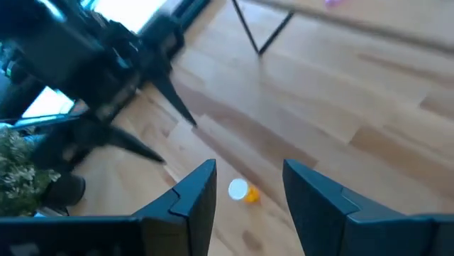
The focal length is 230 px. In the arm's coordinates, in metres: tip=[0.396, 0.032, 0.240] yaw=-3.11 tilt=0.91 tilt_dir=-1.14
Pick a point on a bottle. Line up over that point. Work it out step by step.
Bottle: at (242, 191)
Spot straight below the gripper: (321, 214)
Gap right in the picture ~ -0.098 m
Gap up in the picture ~ 0.032 m
Picture right, in the arm's axes = (cos(yaw), sin(yaw)) = (cos(-3.11), sin(-3.11)) = (-1.000, -0.032)
Picture up, in the arm's axes = (-sin(yaw), cos(yaw)) = (0.032, -1.000)
Move = gap right * picture right + gap up * picture up = -0.098 * (-1.000, -0.032) + 0.032 * (0.032, -1.000) = (0.099, -0.029) m
New position = tip + move = (0.396, 0.032) + (0.099, -0.029) = (0.495, 0.003) m
Distance to move = sqrt(0.099**2 + (-0.029)**2) = 0.103 m
Lined up already (within 0.02 m)? 0.103 >= 0.02, so no
